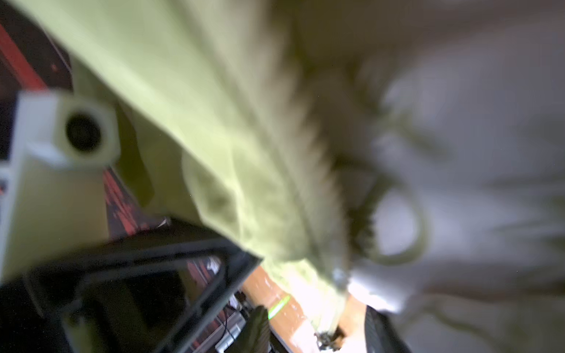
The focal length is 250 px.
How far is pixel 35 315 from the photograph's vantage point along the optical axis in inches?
3.42

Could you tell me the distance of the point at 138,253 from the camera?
0.09 meters

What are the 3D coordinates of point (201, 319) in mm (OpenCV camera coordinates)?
(-29, 49, 93)

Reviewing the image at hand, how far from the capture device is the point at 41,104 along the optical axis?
12.6 cm

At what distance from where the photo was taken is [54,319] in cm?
8.8

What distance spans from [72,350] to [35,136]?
0.09m

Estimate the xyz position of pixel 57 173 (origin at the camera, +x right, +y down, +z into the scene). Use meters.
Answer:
(-0.104, -0.001, 0.130)

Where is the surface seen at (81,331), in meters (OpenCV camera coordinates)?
(-0.066, 0.049, 0.091)

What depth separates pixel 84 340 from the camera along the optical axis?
0.298 ft

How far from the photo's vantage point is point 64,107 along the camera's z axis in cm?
13.2

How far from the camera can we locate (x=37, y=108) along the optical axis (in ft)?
0.41

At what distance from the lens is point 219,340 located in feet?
1.39

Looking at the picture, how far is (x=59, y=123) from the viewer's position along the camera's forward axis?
129 millimetres
